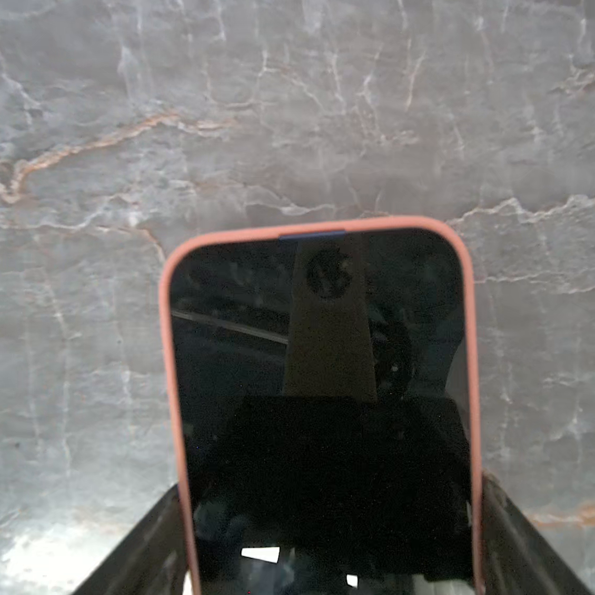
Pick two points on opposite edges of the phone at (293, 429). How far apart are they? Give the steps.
Real span: about 7.4 cm
Endpoints: (173, 435), (478, 422)
Apparent span = sqrt((478 - 173)^2 + (435 - 422)^2) = 305 px
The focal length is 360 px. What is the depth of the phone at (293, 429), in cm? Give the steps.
Distance = focal length * real span / apparent span = 360 * 7.4 / 305 = 8.7 cm
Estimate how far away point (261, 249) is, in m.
0.086
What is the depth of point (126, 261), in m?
0.099
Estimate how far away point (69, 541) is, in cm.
10.2
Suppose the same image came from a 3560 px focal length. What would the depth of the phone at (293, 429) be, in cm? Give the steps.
Distance = focal length * real span / apparent span = 3560 * 7.4 / 305 = 86.4 cm
